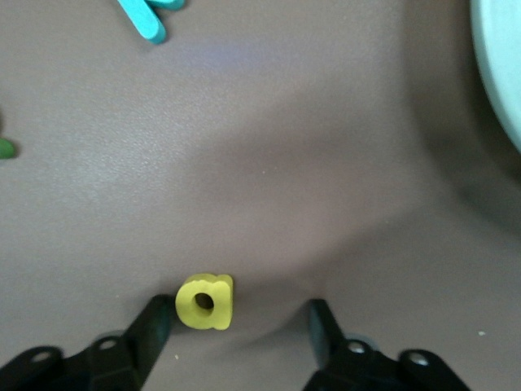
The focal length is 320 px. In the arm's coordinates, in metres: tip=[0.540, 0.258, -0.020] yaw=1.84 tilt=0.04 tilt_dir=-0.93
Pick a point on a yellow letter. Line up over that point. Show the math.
Yellow letter: at (205, 301)
Going straight down, the gripper lands at: (241, 311)
Error right in the image ~ -0.015 m
Error up in the image ~ 0.012 m
Image right, in the arm's axes = (cos(yaw), sin(yaw)) = (cos(1.84), sin(1.84)) = (-0.266, 0.964)
Image up, in the arm's axes = (-sin(yaw), cos(yaw)) = (-0.964, -0.266)
Move = error right * image right + error up * image up = -0.015 * (-0.266, 0.964) + 0.012 * (-0.964, -0.266) = (-0.008, -0.018) m
Goal = tip + move = (0.540, 0.258) + (-0.008, -0.018) = (0.532, 0.240) m
Length of the move = sqrt((-0.008)**2 + (-0.018)**2) = 0.01970 m
Lined up before the move (within 0.02 m)? 0.01970 < 0.02, so yes
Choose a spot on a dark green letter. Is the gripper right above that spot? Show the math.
Dark green letter: at (5, 148)
Going straight down, the gripper lands at: (241, 311)
Error right in the image ~ -0.098 m
Error up in the image ~ 0.085 m
Image right, in the arm's axes = (cos(yaw), sin(yaw)) = (cos(1.84), sin(1.84)) = (-0.266, 0.964)
Image up, in the arm's axes = (-sin(yaw), cos(yaw)) = (-0.964, -0.266)
Move = error right * image right + error up * image up = -0.098 * (-0.266, 0.964) + 0.085 * (-0.964, -0.266) = (-0.056, -0.117) m
Goal = tip + move = (0.540, 0.258) + (-0.056, -0.117) = (0.484, 0.141) m
Length of the move = sqrt((-0.056)**2 + (-0.117)**2) = 0.130 m
Lined up (within 0.02 m)? 0.130 >= 0.02, so no
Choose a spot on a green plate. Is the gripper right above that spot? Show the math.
Green plate: at (501, 65)
Going straight down, the gripper lands at: (241, 311)
Error right in the image ~ 0.094 m
Error up in the image ~ 0.109 m
Image right, in the arm's axes = (cos(yaw), sin(yaw)) = (cos(1.84), sin(1.84)) = (-0.266, 0.964)
Image up, in the arm's axes = (-sin(yaw), cos(yaw)) = (-0.964, -0.266)
Move = error right * image right + error up * image up = 0.094 * (-0.266, 0.964) + 0.109 * (-0.964, -0.266) = (-0.130, 0.062) m
Goal = tip + move = (0.540, 0.258) + (-0.130, 0.062) = (0.410, 0.320) m
Length of the move = sqrt((-0.130)**2 + 0.062**2) = 0.144 m
Lined up (within 0.02 m)? 0.144 >= 0.02, so no
